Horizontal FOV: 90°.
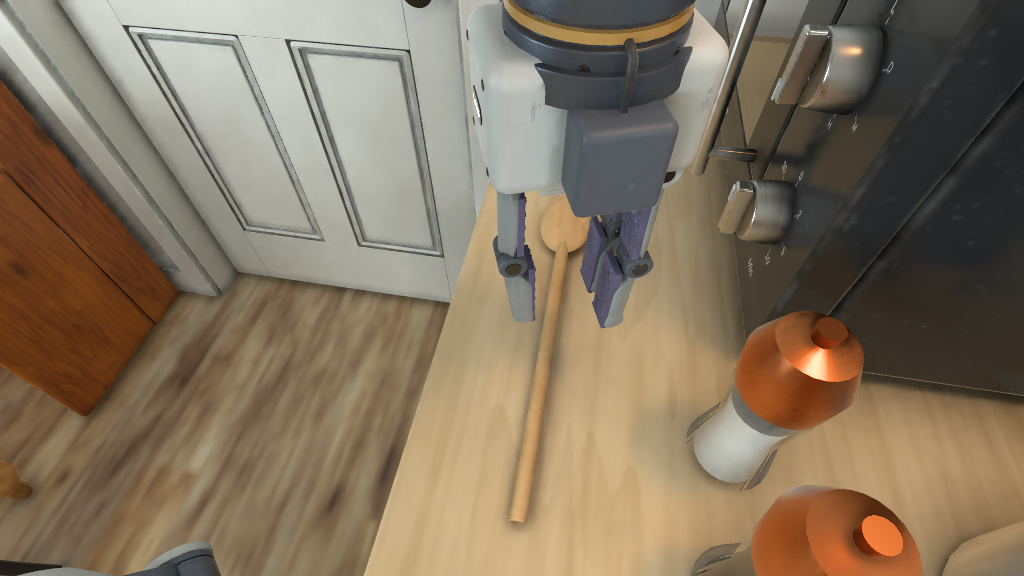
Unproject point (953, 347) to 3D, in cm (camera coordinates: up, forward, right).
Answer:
(-3.5, 30.4, 26.2)

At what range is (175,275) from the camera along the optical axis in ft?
4.888

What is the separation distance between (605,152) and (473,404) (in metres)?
0.226

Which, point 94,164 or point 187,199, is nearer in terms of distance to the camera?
point 94,164

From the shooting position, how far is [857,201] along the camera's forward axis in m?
0.239

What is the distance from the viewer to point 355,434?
127.2 centimetres

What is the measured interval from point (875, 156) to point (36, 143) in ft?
4.839

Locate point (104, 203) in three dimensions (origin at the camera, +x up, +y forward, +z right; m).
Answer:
(0.208, 1.262, -1.004)

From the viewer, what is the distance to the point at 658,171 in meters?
0.172

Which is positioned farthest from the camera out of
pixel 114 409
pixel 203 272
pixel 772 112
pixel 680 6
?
pixel 203 272

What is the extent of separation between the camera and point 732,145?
0.454m

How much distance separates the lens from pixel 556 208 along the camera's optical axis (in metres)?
0.447

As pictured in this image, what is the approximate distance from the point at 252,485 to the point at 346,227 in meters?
0.657

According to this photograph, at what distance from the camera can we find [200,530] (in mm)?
1137

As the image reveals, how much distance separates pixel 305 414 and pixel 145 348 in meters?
0.535

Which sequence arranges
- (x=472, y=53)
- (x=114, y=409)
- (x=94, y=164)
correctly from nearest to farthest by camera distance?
(x=472, y=53) → (x=94, y=164) → (x=114, y=409)

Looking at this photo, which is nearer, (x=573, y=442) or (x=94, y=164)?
(x=573, y=442)

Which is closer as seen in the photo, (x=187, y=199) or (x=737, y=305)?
(x=737, y=305)

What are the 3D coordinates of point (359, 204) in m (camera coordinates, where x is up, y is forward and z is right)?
(0.206, 1.263, -0.376)

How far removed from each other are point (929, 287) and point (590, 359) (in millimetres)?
196

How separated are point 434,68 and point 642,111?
864 millimetres

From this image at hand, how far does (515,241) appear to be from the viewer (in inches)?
9.50

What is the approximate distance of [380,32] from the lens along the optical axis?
0.899 meters
